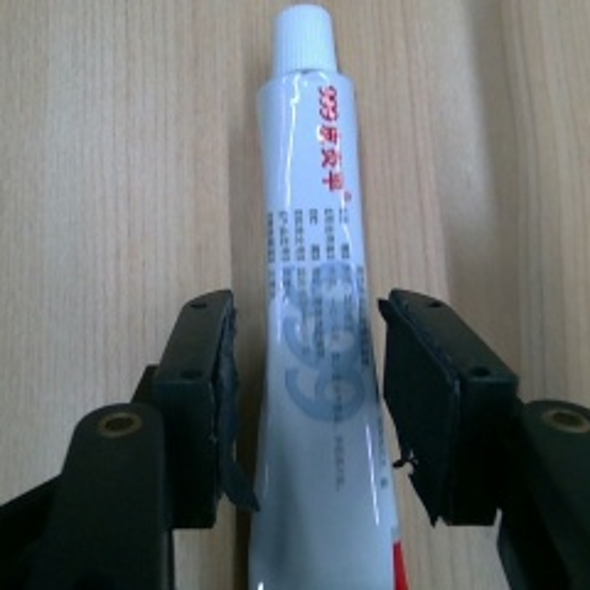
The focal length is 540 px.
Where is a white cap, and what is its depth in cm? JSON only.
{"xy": [306, 52], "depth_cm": 11.1}
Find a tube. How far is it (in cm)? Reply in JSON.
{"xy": [323, 537], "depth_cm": 10.4}
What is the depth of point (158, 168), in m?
0.13
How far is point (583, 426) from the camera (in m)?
0.07
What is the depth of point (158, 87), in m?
0.13
